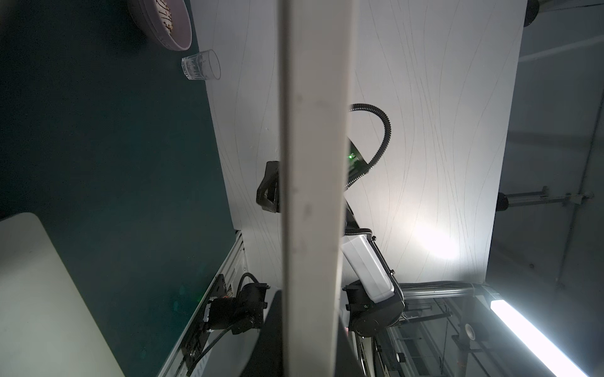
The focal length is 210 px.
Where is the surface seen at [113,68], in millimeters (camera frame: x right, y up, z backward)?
(-273, 160, -308)

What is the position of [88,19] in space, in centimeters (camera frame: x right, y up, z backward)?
(-27.8, 20.3, -27.7)

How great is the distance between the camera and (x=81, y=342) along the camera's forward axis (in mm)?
238

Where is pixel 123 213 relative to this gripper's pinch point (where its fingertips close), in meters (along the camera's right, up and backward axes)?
(-0.257, 0.010, -0.212)

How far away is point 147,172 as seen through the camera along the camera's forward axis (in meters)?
0.358

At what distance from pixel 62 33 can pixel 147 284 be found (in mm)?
333

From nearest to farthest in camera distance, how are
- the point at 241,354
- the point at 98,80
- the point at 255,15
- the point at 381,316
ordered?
the point at 241,354, the point at 98,80, the point at 381,316, the point at 255,15

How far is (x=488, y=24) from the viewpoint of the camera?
62.2cm

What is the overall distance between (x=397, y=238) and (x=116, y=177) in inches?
33.18

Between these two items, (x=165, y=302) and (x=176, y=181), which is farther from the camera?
(x=176, y=181)

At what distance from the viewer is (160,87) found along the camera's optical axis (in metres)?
0.412

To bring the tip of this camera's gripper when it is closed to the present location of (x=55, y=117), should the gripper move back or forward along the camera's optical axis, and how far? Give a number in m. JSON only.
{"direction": "forward", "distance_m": 0.136}

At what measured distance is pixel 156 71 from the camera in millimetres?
404

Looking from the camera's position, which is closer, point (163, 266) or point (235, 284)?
point (163, 266)

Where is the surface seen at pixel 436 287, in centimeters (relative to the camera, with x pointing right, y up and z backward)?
(55.9, -39.7, -86.0)

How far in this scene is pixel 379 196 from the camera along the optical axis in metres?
0.763

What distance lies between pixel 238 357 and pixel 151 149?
397mm

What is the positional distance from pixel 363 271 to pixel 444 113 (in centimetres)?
57.5

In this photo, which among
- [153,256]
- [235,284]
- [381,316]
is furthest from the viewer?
[235,284]

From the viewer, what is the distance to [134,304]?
1.029 ft

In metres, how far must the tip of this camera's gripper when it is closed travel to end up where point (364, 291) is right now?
0.428

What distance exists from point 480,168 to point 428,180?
7.12 inches

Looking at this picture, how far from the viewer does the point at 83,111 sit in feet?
0.861

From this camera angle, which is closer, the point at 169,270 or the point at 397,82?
the point at 169,270

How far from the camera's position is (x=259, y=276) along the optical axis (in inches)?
34.62

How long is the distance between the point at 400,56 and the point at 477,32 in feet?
0.762

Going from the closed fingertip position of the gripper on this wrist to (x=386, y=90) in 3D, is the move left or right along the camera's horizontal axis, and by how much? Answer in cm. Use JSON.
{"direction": "right", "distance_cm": 27.2}
